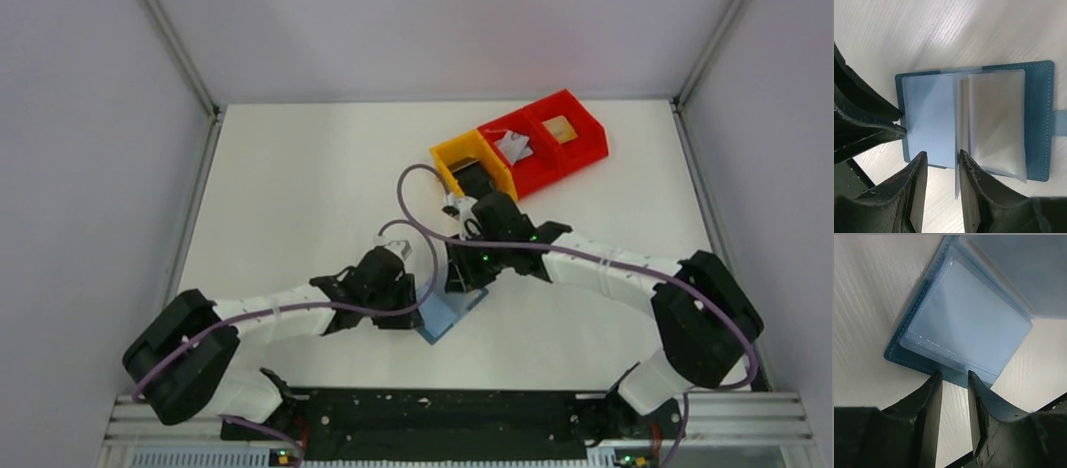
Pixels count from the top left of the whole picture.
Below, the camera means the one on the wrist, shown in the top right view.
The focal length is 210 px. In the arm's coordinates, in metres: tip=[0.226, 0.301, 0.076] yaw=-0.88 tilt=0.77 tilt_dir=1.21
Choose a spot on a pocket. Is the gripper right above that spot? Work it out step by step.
Pocket: pixel (995, 120)
Going straight down, the gripper lands at: (970, 136)
Error right in the picture ≈ 0.024 m
Error up in the picture ≈ 0.018 m
Picture right, in the arm's axes = (cos(yaw), sin(yaw)) = (cos(-0.88), sin(-0.88)) = (0.637, -0.771)
Picture up, in the arm's axes = (-sin(yaw), cos(yaw)) = (0.771, 0.637)
Move = error right · picture right + error up · picture up = 0.024 · (0.637, -0.771) + 0.018 · (0.771, 0.637) = (0.029, -0.007) m
New position = tip + move = (0.226, 0.301) + (0.029, -0.007) = (0.255, 0.294) m
Length of the move = √(0.029² + (-0.007)²) = 0.030 m
Lined up (within 0.02 m)? 0.030 ≥ 0.02, so no
